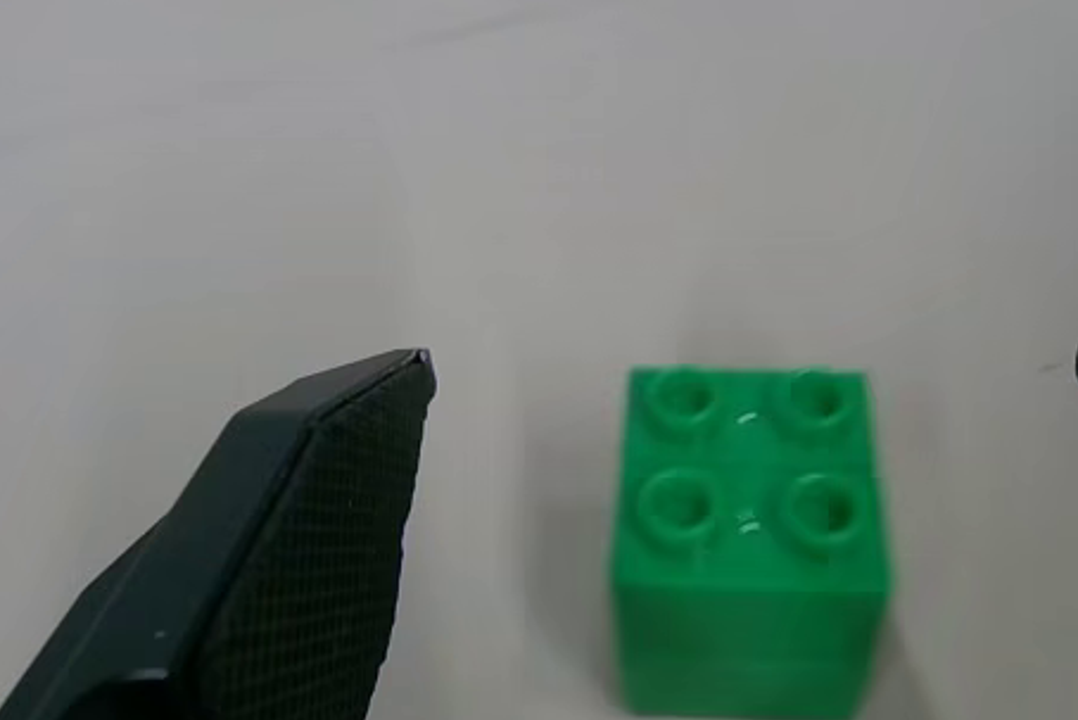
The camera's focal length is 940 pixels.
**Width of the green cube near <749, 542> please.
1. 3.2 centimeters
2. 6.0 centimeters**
1. 3.2 centimeters

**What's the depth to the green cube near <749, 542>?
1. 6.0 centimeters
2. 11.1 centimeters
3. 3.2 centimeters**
2. 11.1 centimeters

